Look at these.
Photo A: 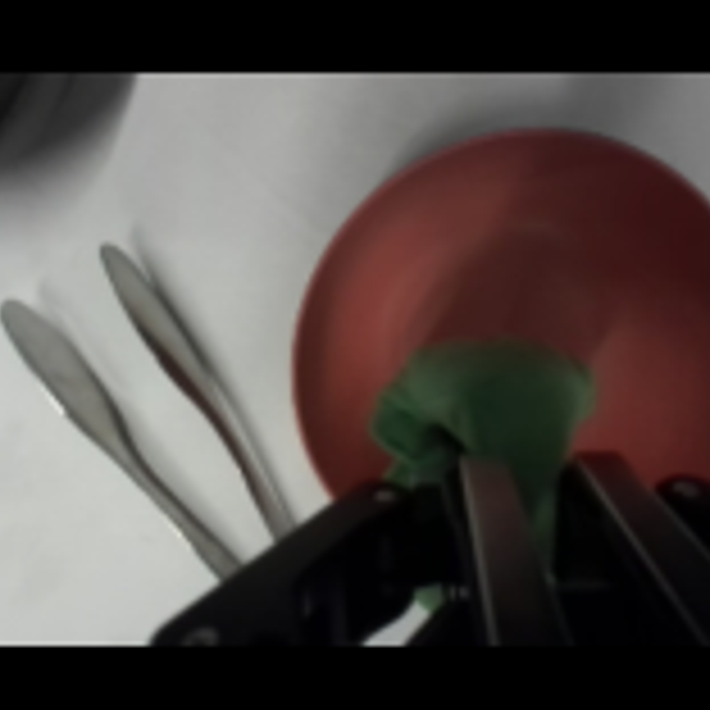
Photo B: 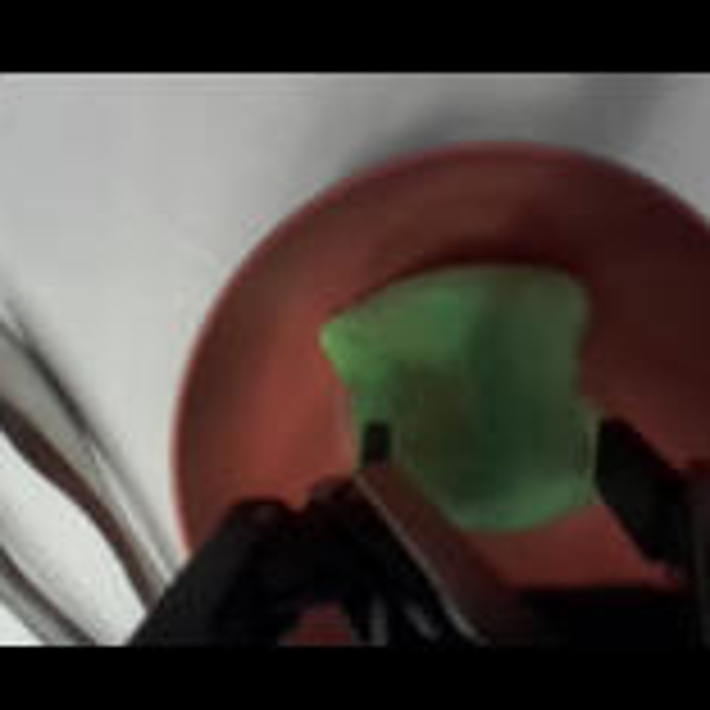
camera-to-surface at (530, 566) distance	20 centimetres
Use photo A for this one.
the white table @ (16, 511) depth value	29 centimetres
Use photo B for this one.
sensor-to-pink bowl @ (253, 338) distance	16 centimetres
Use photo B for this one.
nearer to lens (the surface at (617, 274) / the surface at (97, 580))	the surface at (617, 274)
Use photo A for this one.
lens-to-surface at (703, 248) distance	20 centimetres
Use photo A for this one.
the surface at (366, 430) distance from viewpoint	24 centimetres
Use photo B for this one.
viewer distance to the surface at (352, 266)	18 centimetres
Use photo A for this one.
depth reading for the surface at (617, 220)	22 centimetres
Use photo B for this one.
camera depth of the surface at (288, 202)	20 centimetres
